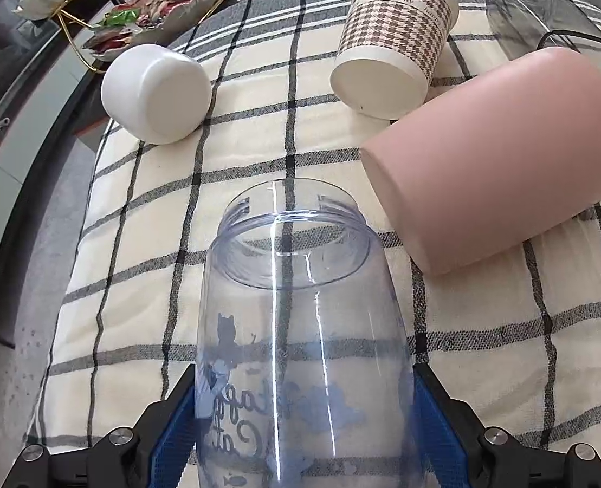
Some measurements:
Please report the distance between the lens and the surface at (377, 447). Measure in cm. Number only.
7.5

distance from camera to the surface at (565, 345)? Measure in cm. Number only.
10.4

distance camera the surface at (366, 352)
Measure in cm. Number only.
8.7

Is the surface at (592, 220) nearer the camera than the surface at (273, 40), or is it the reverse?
surface at (592, 220)

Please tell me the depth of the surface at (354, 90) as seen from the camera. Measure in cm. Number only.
16.5

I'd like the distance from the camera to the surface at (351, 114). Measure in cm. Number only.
18.7

